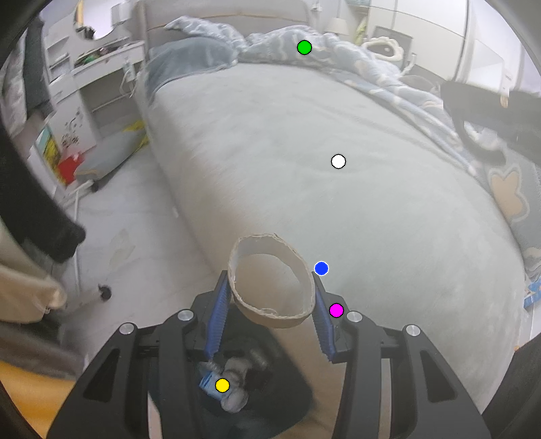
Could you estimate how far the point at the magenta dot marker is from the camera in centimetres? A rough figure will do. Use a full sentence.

Relative to the camera, the point at the magenta dot marker sits at a depth of 8 cm.

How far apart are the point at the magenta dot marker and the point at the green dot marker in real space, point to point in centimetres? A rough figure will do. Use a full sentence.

The distance separating the point at the magenta dot marker and the point at the green dot marker is roughly 97 cm.

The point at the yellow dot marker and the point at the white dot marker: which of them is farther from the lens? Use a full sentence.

From the camera's viewpoint, the farther of the point at the yellow dot marker and the point at the white dot marker is the point at the yellow dot marker.

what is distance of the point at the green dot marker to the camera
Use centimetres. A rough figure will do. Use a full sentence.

From where the picture was taken, the point at the green dot marker is about 64 cm away.

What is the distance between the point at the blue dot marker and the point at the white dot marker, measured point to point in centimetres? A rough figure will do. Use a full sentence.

Taking depth into account, the point at the blue dot marker and the point at the white dot marker are 15 cm apart.

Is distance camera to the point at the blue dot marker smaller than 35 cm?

yes

